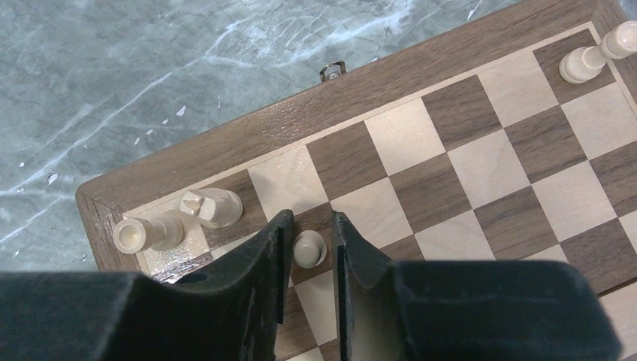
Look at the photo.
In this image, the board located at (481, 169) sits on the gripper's right.
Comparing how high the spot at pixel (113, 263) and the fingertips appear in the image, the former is lower.
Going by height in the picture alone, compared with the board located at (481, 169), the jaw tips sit lower.
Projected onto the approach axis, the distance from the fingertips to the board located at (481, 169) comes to 23 mm.
